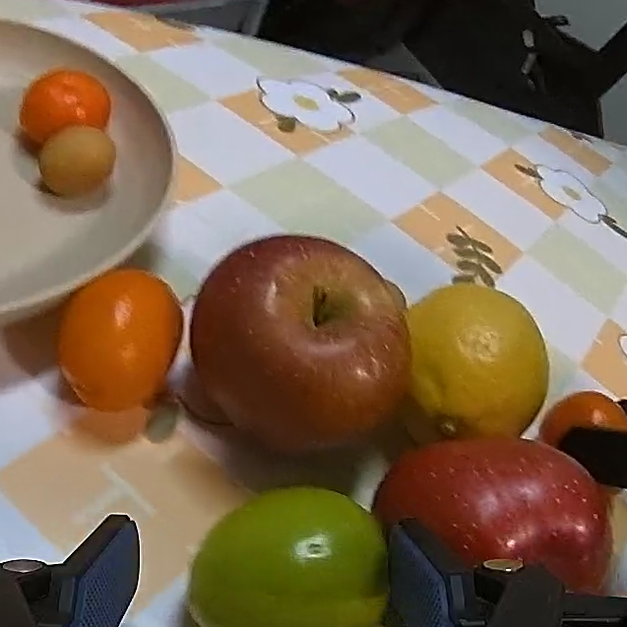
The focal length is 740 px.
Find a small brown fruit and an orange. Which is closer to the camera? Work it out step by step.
Small brown fruit: at (75, 159), depth ≈ 25.9 cm
Orange: at (117, 338), depth ≈ 20.1 cm
Comparison: 20.1 < 25.9
Closer to the camera: orange
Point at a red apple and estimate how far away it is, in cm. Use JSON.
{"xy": [299, 338], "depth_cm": 19.4}
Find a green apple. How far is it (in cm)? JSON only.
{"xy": [291, 576], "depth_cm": 15.6}
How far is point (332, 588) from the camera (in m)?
0.156
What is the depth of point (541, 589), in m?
0.097
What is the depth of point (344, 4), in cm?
129.6
